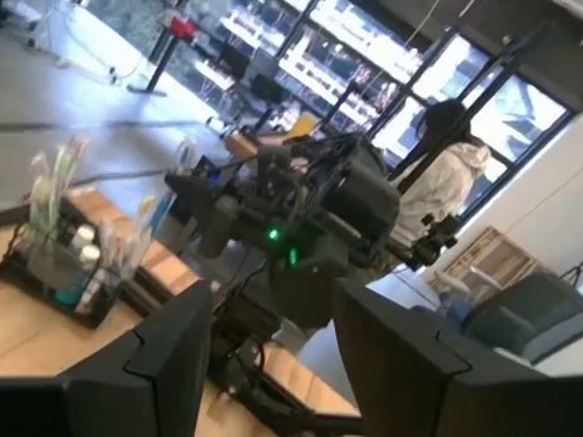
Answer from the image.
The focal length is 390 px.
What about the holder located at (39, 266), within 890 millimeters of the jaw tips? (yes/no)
yes
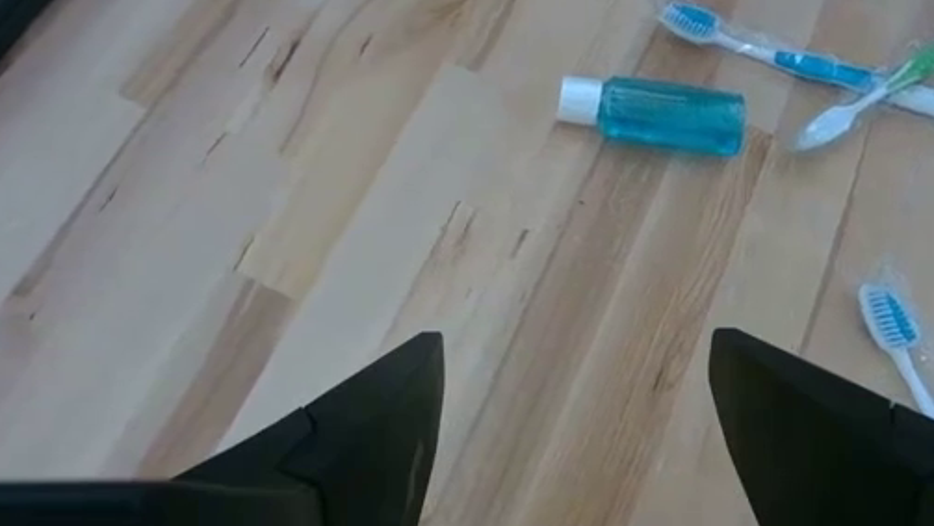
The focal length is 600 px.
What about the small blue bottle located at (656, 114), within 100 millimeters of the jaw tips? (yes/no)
no
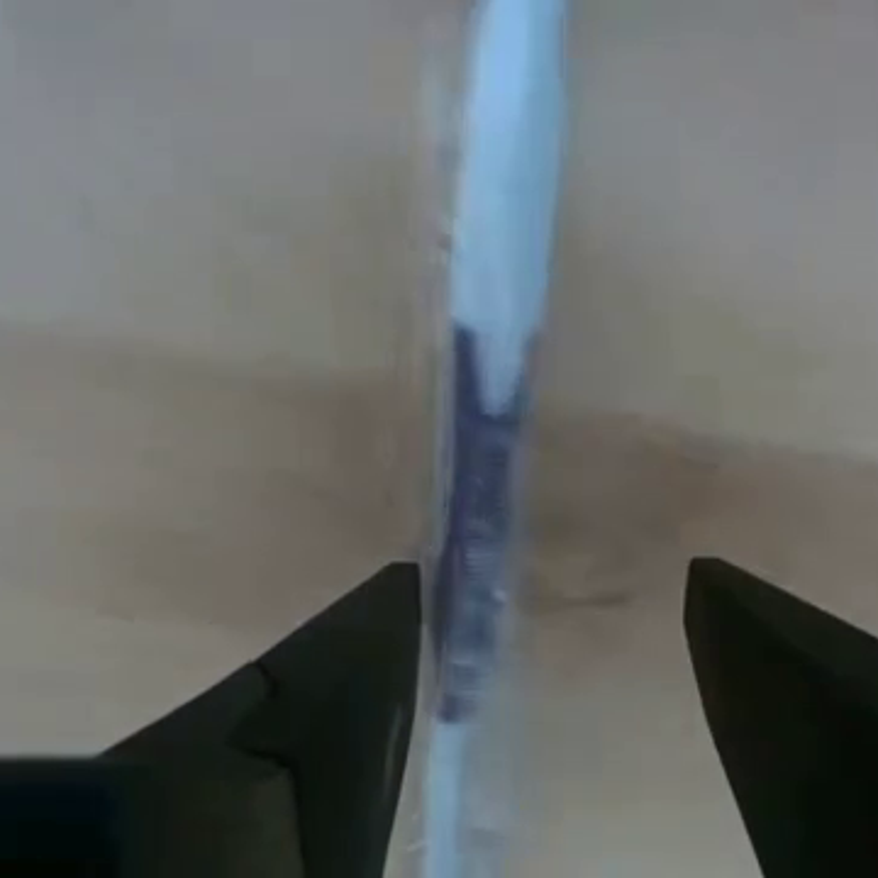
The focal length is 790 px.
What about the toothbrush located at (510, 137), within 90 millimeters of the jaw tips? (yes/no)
yes
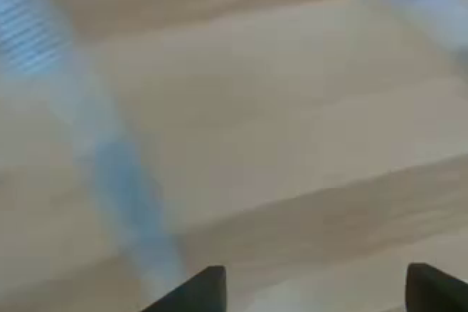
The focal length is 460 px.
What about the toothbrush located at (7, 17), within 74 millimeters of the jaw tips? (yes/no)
no
